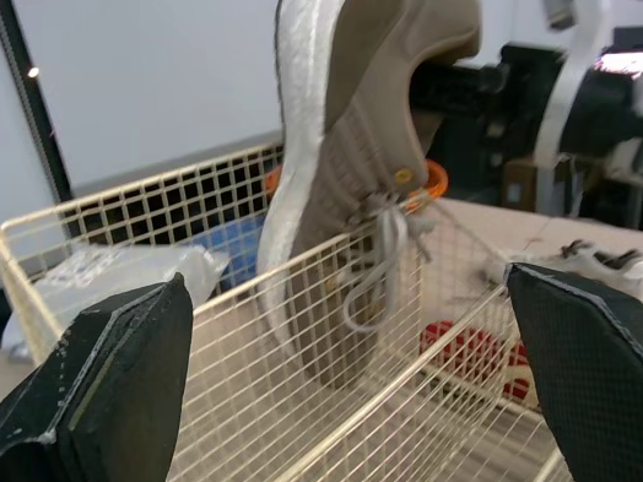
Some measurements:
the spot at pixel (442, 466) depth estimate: 346 mm
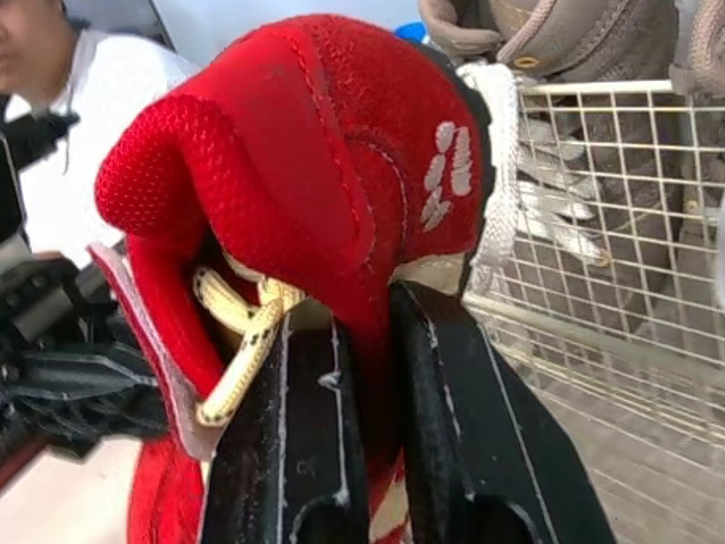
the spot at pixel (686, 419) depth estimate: 299 mm
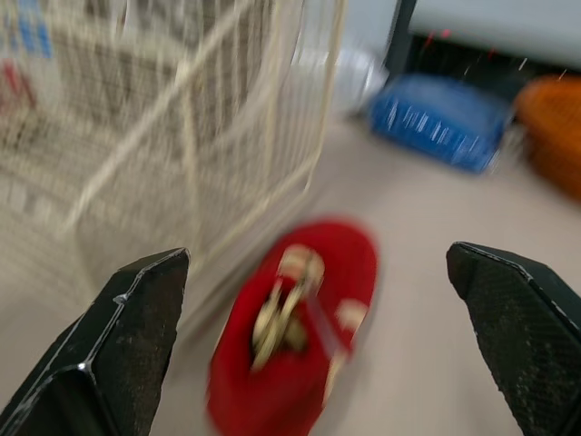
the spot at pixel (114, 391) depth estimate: 61 mm
